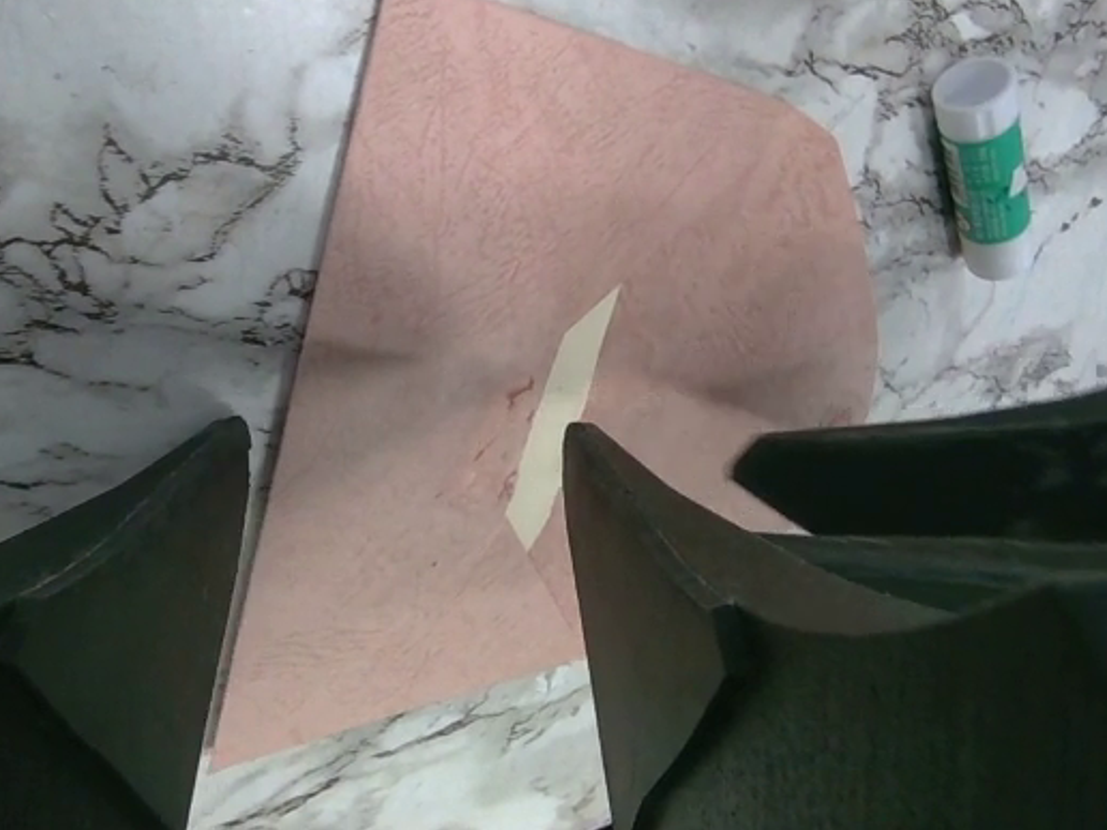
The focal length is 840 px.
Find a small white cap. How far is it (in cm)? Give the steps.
Pixel: (977, 108)
Edges: (975, 58), (975, 140)
Span in the image = 140 - 58 = 82 px
Actual span ~ 2.3 cm
Depth = focal length * actual span / span in the image = 840 * 2.3 / 82 = 23.6 cm
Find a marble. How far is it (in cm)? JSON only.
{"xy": [56, 39], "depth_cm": 11.1}
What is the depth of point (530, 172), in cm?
16.3
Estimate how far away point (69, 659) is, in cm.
7.8
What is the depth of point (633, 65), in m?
0.166
